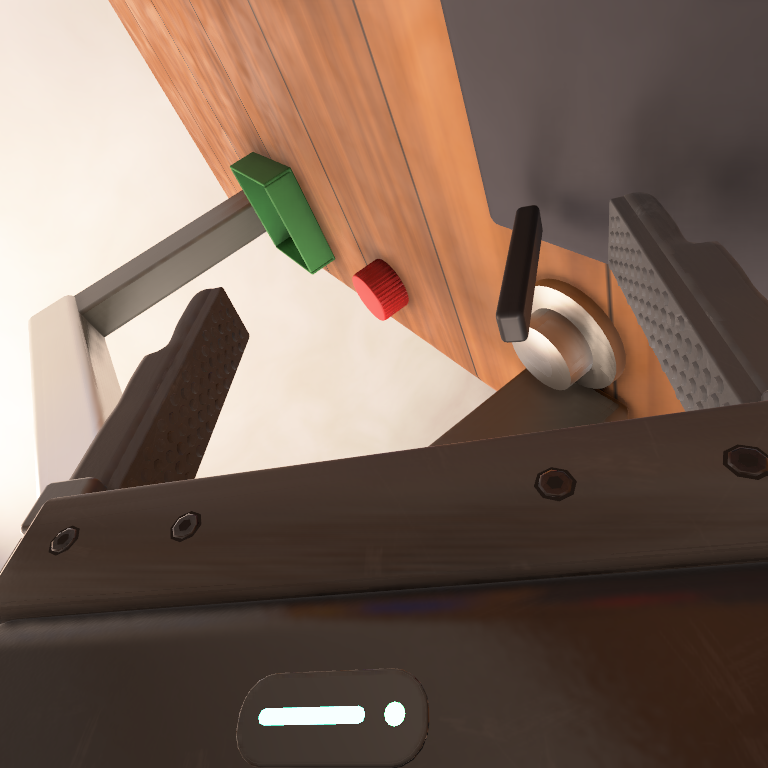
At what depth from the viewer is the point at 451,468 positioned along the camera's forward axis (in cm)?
6.7

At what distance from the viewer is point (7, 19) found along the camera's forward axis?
1.289 metres

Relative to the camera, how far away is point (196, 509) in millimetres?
74

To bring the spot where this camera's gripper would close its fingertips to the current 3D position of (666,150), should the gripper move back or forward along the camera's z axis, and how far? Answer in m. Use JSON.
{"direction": "back", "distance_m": 0.019}

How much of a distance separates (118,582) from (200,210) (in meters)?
1.869

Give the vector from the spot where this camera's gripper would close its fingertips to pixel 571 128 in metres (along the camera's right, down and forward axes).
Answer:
(0.049, -0.044, 0.002)

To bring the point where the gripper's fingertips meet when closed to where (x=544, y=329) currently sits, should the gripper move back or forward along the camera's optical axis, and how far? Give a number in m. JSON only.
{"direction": "forward", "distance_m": 0.079}

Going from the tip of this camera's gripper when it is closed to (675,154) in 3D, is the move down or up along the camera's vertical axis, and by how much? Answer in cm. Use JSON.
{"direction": "up", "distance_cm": 2.6}

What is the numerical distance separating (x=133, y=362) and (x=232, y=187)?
1.321m

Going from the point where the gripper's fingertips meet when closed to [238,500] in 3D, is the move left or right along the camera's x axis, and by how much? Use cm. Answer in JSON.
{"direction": "left", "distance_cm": 2.8}

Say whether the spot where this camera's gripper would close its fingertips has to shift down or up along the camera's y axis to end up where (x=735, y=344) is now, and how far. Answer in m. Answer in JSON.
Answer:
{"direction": "down", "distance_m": 0.025}

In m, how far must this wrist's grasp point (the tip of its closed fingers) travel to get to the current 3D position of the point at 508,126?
0.069

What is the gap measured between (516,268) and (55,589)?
5.36 inches

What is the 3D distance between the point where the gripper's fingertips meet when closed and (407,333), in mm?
2346

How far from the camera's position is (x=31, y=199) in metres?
1.483

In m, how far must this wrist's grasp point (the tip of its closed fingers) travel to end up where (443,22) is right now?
0.111

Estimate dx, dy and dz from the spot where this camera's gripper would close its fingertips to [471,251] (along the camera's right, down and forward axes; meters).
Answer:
(0.041, -0.041, 0.130)

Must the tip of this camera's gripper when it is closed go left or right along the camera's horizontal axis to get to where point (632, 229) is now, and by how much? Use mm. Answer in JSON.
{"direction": "right", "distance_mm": 51}

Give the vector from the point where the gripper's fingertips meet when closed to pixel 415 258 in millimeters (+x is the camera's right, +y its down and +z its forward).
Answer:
(15, -54, 201)

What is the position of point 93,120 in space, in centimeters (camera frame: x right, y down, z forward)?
(-83.3, -75.5, 147.2)
